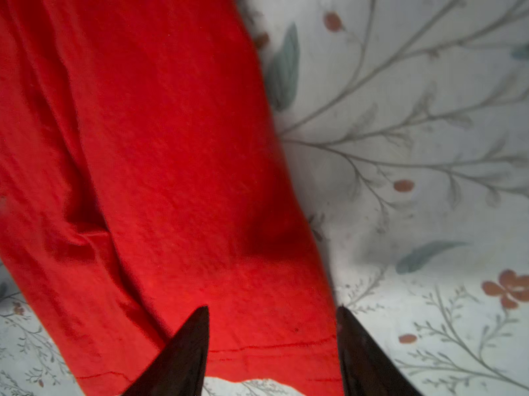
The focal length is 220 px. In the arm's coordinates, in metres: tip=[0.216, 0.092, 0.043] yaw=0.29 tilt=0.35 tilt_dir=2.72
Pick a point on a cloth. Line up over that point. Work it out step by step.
Cloth: pixel (159, 172)
Where the gripper would land: (281, 285)
Gap right in the picture ≈ -0.063 m
Gap up in the picture ≈ 0.053 m
Picture right, in the arm's axes = (cos(yaw), sin(yaw)) = (cos(0.29), sin(0.29)) = (0.958, 0.286)
Picture up, in the arm's axes = (-sin(yaw), cos(yaw)) = (-0.286, 0.958)
Move = gap right × picture right + gap up × picture up = -0.063 × (0.958, 0.286) + 0.053 × (-0.286, 0.958) = (-0.076, 0.033) m
Goal = tip + move = (0.216, 0.092) + (-0.076, 0.033) = (0.140, 0.125) m
Length of the move = √((-0.076)² + 0.033²) = 0.083 m
Already lined up (within 0.02 m)? 0.083 ≥ 0.02, so no
